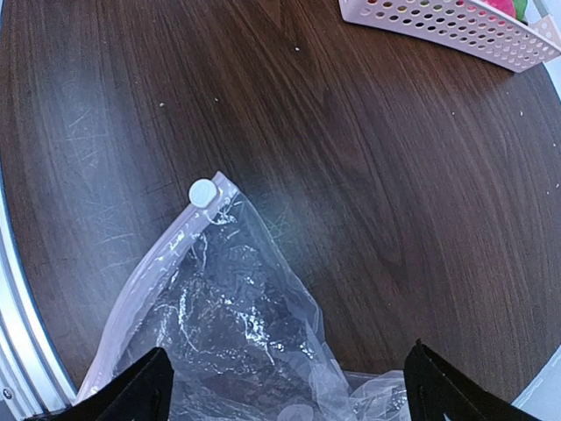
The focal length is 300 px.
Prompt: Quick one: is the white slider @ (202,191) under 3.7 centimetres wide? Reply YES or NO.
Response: YES

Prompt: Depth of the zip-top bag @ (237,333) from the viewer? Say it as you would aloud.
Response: nineteen centimetres

